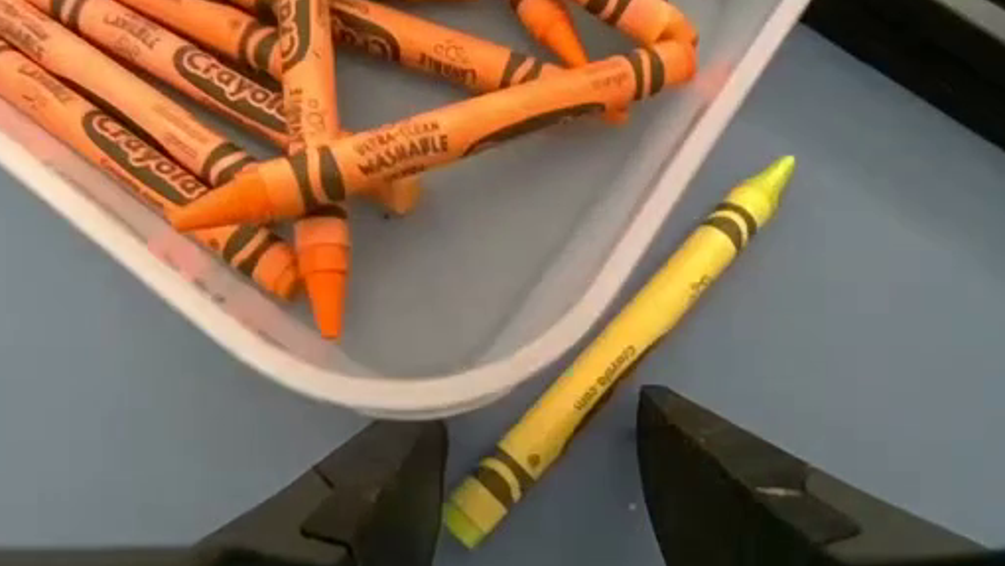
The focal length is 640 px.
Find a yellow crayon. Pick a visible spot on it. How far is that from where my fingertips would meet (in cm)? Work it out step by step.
Where the fingertips would meet: at (542, 432), depth: about 10.9 cm
Yellow crayon: at (507, 472), depth: about 10.1 cm
Forward = object depth - fingertip depth = 10.1 - 10.9 = -0.8 cm
Right of the fingertips: about -0.6 cm
Down from the fingertips: about 0.5 cm
Straight-line distance = sqrt(forward^2 + right^2 + down^2) = sqrt((-0.8)^2 + (-0.6)^2 + 0.5^2) = 1.1 cm
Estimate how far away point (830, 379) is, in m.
0.11
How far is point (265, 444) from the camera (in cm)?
10.1
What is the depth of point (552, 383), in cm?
10.8
